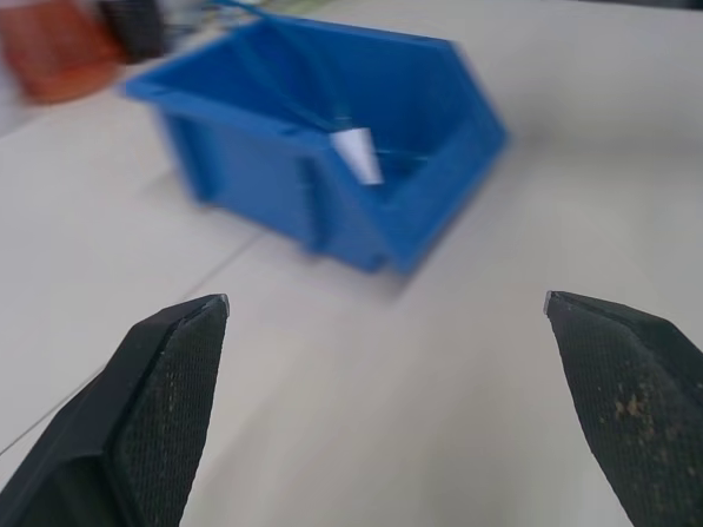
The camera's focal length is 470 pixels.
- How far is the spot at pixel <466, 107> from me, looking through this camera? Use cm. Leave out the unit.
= 28.4
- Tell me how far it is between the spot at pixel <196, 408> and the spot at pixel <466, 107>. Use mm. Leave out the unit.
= 256
